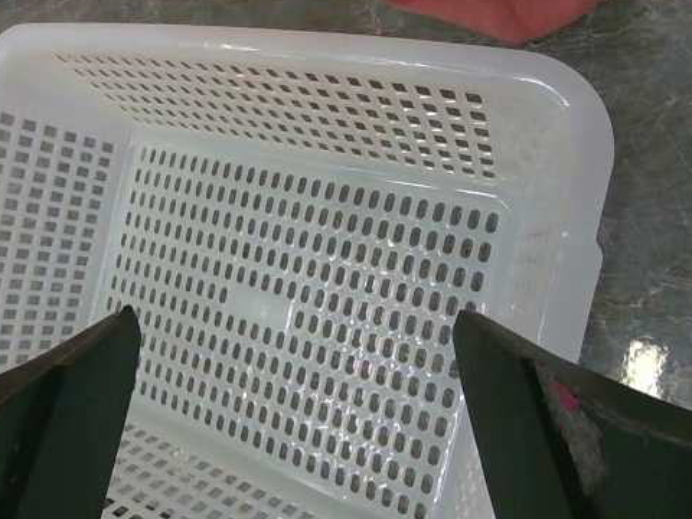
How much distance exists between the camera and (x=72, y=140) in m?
0.364

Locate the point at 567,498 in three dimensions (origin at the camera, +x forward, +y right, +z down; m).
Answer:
(0.092, 0.035, 0.038)

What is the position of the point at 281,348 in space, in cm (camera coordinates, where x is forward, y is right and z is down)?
(34.2, -3.9, 5.4)

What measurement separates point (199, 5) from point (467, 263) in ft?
0.861

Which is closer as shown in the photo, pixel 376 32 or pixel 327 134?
pixel 327 134

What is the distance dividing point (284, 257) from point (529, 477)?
0.256 meters

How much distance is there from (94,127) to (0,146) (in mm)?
61

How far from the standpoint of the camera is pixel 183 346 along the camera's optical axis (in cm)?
36.9

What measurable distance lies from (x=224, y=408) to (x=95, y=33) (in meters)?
0.231

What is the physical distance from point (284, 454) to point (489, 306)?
152 mm

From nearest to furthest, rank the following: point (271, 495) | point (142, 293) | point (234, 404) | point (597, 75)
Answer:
1. point (597, 75)
2. point (271, 495)
3. point (234, 404)
4. point (142, 293)

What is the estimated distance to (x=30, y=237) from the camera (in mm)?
357

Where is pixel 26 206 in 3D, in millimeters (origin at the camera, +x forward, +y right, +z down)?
(350, -208, -34)

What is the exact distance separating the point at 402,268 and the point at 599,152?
0.142 m

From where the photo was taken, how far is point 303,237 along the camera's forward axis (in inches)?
13.54

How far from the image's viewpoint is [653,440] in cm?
7.1

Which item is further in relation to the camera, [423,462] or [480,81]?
[423,462]

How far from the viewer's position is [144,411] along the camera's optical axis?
37.7cm

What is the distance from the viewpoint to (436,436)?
0.998 feet

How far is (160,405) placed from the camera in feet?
1.230

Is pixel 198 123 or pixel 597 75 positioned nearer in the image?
pixel 597 75

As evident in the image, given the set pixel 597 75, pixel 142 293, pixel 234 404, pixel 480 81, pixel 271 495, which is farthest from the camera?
pixel 142 293

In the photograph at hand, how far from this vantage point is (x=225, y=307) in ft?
1.177
